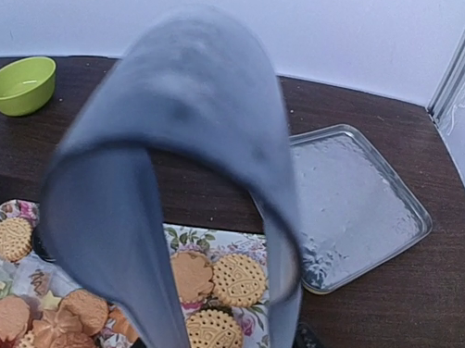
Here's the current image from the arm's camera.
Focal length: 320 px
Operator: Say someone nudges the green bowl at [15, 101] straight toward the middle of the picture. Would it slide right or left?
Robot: right
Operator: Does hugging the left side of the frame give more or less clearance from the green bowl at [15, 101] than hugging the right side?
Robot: less
